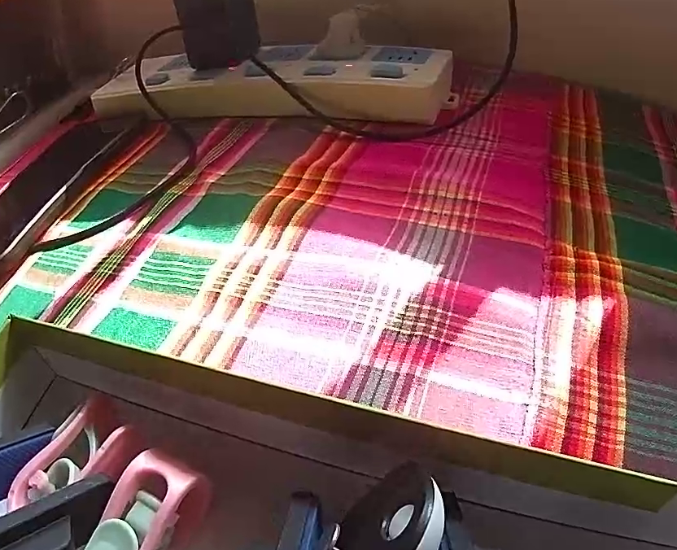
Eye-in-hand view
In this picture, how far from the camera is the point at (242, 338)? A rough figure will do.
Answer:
17 cm
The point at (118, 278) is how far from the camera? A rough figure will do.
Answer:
20 cm
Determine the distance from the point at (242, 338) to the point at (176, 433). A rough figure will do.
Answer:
4 cm
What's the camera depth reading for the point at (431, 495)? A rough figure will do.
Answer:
9 cm
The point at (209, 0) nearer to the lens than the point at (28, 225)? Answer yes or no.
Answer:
no
